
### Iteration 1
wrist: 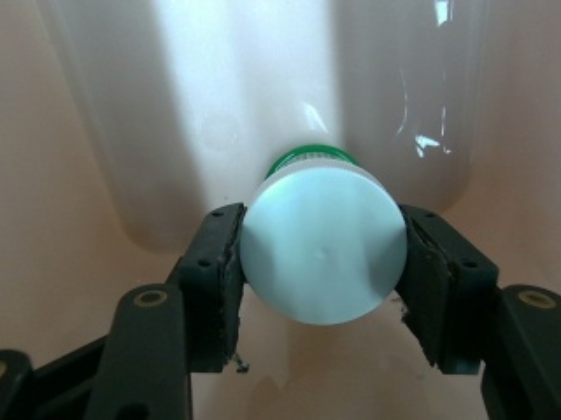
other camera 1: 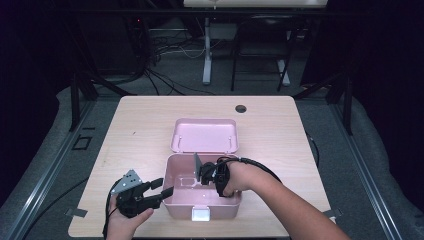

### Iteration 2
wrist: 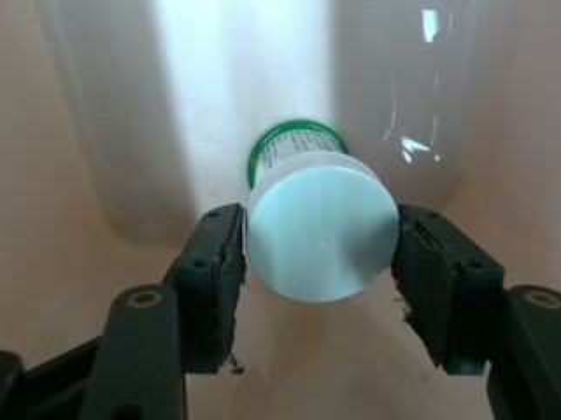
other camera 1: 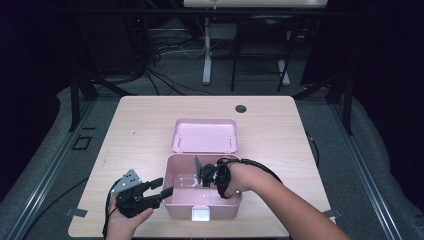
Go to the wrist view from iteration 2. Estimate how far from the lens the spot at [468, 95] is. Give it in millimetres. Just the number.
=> 141
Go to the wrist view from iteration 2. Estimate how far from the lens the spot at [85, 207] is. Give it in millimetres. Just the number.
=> 149
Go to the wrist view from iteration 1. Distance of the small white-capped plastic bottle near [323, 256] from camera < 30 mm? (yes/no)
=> No
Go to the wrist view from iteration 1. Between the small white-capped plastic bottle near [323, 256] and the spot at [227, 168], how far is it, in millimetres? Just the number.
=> 79
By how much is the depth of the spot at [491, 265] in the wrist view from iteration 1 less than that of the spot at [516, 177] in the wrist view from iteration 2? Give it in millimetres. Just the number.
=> 95
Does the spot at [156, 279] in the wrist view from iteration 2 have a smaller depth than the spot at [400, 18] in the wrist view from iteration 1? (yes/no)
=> No
